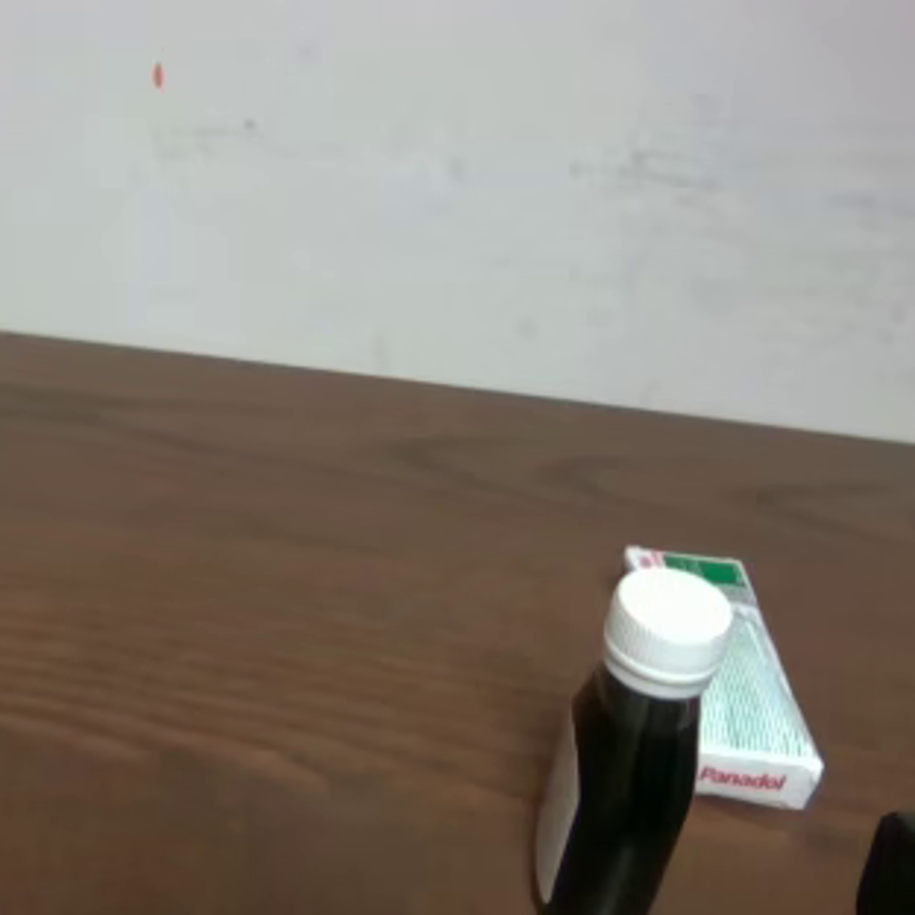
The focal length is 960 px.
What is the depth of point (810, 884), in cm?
30.5
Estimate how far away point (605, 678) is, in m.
0.244
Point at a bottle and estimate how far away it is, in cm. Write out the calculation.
Position in the image: (620, 793)
Edge pixels: (562, 740), (692, 775)
Span in the image = sqrt((692 - 562)^2 + (775 - 740)^2) = 135 px
Actual span: about 3.5 cm
Distance = focal length * actual span / span in the image = 960 * 3.5 / 135 = 24.9 cm
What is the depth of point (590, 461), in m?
0.548
